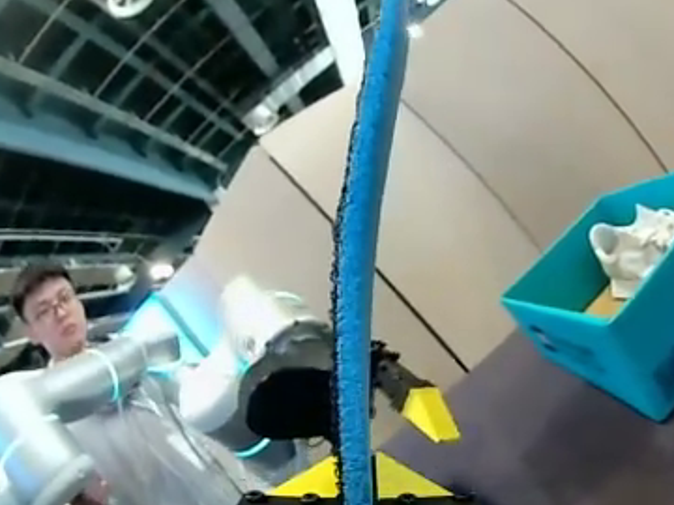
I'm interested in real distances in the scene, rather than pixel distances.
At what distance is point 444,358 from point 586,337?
131.8 centimetres

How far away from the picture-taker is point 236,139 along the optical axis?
22.727 feet

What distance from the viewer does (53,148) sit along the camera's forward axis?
371.5cm

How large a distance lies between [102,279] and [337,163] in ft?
20.635

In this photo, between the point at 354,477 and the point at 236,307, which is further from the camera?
the point at 236,307

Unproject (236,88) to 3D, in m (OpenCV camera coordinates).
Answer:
(-1.635, -2.707, 5.927)

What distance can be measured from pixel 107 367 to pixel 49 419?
0.157 meters

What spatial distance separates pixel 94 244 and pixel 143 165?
179.6 cm

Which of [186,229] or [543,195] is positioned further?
[186,229]

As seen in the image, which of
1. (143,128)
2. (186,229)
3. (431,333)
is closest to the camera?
(431,333)

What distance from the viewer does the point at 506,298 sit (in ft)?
2.028

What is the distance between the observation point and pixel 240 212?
6.146 feet

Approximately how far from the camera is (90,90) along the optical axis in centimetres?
387.6

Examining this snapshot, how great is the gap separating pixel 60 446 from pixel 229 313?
29.9cm

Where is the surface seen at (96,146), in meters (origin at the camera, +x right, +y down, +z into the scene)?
(-3.274, -1.556, 4.557)

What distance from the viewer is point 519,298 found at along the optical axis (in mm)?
640

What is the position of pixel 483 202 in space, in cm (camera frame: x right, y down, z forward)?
(70.0, -25.4, 180.3)

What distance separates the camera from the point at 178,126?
18.904ft

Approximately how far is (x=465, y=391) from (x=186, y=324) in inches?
67.08

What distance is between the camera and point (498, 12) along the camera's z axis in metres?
1.577

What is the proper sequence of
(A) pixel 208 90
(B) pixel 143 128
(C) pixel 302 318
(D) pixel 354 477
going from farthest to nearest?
(A) pixel 208 90
(B) pixel 143 128
(C) pixel 302 318
(D) pixel 354 477

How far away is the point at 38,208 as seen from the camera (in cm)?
436.0

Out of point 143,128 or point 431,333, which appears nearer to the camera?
point 431,333
